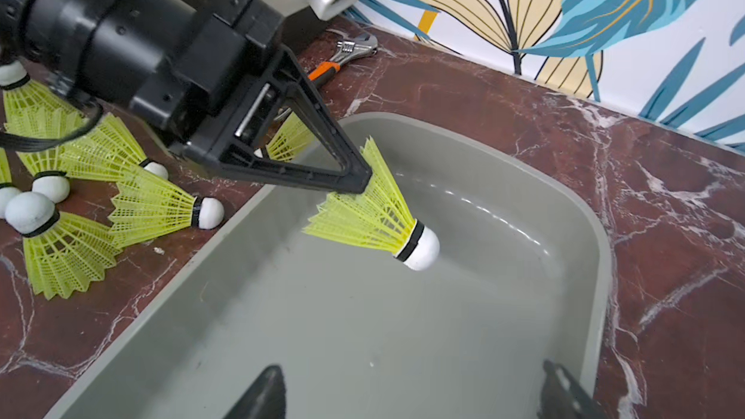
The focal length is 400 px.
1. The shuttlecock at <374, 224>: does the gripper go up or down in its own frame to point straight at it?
down
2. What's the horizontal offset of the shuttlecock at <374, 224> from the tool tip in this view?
2.4 centimeters to the left
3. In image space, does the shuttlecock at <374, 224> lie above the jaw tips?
yes
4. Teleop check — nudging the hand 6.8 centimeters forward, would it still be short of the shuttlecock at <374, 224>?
yes
